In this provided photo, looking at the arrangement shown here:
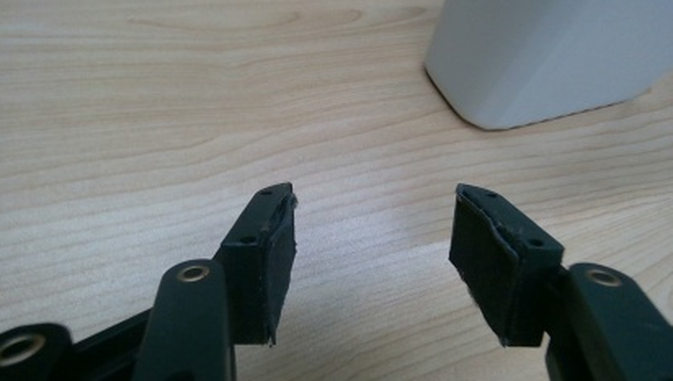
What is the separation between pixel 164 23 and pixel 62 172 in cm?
10.7

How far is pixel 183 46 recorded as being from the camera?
0.195m

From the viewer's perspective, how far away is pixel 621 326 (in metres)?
0.053

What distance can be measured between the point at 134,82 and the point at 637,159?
275mm

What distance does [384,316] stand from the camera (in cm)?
13.2

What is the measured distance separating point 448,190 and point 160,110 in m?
0.142

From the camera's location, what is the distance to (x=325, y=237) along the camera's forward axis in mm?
146

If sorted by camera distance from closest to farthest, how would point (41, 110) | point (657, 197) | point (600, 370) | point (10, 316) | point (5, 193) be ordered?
point (600, 370), point (10, 316), point (5, 193), point (41, 110), point (657, 197)

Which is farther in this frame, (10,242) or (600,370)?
(10,242)

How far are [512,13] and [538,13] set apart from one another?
0.011 m

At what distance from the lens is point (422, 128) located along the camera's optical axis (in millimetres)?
188

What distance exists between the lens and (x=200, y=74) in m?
0.185

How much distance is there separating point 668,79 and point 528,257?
0.281m

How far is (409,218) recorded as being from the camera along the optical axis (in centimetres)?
15.6

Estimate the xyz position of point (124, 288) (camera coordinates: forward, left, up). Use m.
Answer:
(0.125, 0.074, -0.035)

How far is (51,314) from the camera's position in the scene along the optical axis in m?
0.117

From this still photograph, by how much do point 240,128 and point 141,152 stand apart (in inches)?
1.74

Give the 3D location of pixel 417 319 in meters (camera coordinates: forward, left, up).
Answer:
(0.133, -0.031, -0.049)

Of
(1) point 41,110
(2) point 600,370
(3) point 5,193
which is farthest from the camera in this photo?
(1) point 41,110

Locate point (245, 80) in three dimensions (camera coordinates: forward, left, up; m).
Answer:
(0.188, 0.048, 0.058)

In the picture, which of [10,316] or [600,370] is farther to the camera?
[10,316]

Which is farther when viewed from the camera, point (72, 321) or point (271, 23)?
point (271, 23)

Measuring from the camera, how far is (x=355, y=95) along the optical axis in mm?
194
